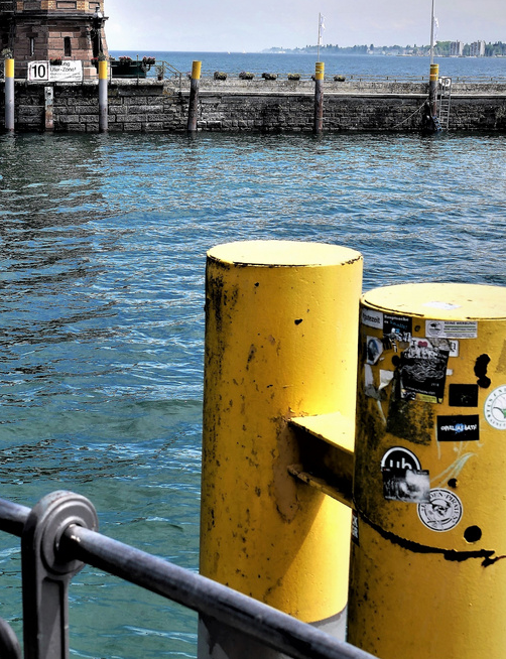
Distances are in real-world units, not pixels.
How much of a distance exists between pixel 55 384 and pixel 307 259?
8689mm

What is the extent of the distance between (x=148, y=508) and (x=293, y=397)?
5.61m

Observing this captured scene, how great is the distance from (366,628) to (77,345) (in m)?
10.5

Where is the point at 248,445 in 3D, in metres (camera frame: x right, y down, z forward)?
(-0.01, 0.33, 2.87)

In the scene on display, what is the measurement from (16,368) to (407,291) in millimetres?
9841

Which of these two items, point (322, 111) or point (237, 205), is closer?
point (237, 205)

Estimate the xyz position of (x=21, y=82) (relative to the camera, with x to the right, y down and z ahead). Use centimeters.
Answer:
(-966, -1035, 4093)

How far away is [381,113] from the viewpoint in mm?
45580

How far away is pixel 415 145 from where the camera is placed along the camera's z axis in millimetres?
42026

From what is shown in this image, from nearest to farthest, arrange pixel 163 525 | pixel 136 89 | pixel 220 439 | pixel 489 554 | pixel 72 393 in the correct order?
pixel 489 554, pixel 220 439, pixel 163 525, pixel 72 393, pixel 136 89

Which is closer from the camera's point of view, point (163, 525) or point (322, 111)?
point (163, 525)

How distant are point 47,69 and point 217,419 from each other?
135ft

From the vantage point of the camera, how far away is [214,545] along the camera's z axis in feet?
9.80

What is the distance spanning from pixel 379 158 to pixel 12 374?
2825 centimetres

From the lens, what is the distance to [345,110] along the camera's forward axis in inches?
1788

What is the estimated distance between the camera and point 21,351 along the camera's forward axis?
12547 mm

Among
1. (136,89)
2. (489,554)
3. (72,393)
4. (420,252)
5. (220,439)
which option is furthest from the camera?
(136,89)

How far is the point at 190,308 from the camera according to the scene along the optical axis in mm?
15094

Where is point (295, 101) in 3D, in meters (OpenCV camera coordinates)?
(1.93, -10.26, 44.70)

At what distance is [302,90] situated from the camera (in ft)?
150

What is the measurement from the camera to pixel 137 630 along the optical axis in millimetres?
6604

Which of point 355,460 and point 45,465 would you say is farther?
point 45,465

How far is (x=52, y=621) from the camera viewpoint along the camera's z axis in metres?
1.68
